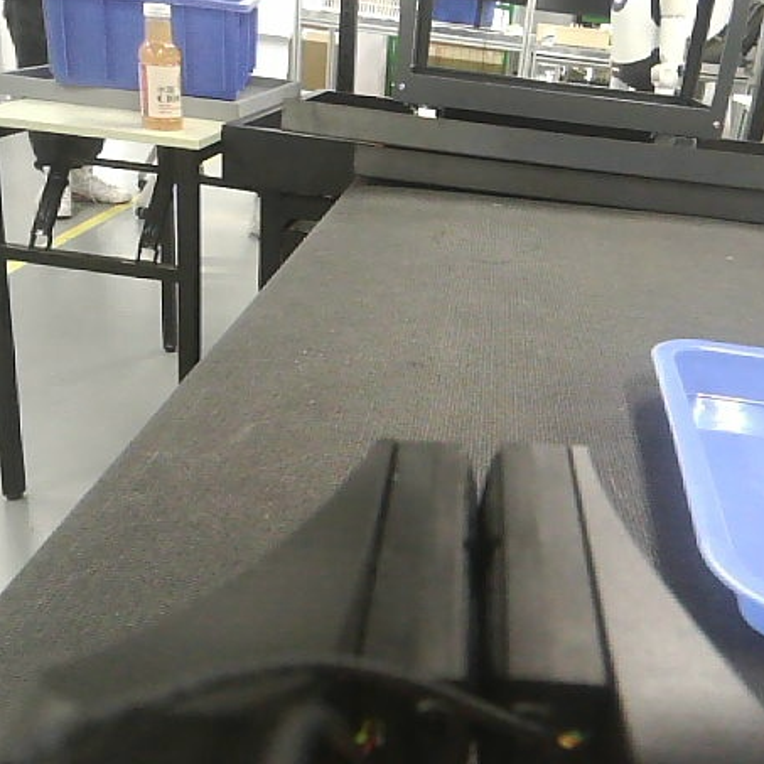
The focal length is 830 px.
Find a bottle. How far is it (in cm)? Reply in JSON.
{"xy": [159, 66], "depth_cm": 133.5}
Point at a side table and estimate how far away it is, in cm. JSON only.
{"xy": [44, 118], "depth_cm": 137.5}
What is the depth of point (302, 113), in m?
1.041
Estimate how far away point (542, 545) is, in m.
0.091
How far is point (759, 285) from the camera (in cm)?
76.4
